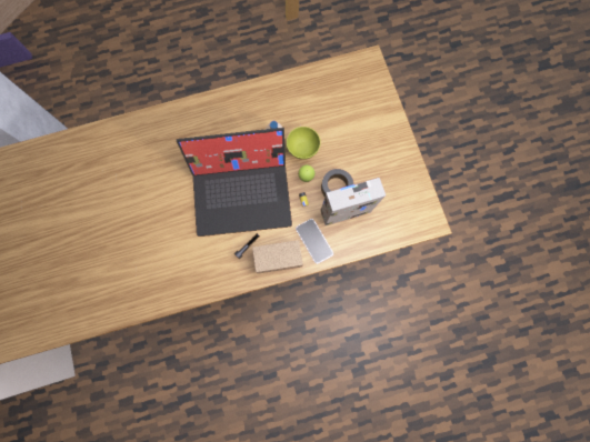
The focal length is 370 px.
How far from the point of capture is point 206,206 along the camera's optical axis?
1.37 metres

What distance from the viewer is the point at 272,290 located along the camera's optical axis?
221.6 centimetres

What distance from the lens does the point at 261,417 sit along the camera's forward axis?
2047mm

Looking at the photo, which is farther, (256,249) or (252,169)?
(252,169)

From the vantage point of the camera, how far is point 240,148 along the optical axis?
1277 millimetres

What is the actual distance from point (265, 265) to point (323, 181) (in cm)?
37.6

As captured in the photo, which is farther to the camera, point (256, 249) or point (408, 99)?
point (408, 99)

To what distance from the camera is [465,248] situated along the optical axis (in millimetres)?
2310

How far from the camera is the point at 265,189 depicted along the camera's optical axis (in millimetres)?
1388

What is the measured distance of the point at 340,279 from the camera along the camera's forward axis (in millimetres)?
2244

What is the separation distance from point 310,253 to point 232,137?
48.7cm

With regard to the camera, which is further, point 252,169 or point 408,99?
point 408,99

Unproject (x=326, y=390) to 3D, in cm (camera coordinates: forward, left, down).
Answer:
(209.2, -17.7, 96.9)

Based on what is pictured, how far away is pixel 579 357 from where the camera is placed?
7.147 feet

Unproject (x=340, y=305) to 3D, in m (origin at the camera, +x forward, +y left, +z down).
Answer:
(2.206, -0.270, 0.507)

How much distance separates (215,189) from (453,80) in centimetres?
198.1

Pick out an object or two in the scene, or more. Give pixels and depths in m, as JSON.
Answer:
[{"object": "phone", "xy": [313, 241], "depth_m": 1.351}, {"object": "box", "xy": [351, 201], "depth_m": 1.176}, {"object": "laptop", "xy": [238, 181], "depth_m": 1.394}, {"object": "bowl", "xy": [303, 142], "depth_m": 1.446}]

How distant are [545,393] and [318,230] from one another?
1.79 metres
